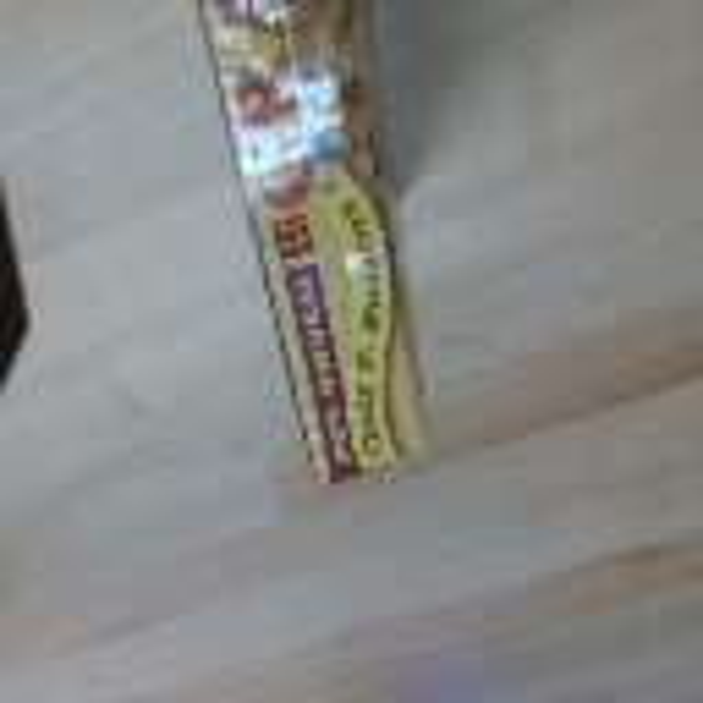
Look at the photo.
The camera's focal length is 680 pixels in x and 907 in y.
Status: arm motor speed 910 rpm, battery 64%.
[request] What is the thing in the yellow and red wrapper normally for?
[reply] Eating as a snack
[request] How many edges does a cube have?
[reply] A cube has 12 edges.
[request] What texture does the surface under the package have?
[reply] Wood grain
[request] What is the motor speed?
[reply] The arm motor speed is 910 rpm.
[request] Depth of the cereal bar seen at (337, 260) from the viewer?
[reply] 0.178 m
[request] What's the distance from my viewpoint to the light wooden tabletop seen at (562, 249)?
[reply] 0.316 m
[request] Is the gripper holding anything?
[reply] Nothing that can be seen
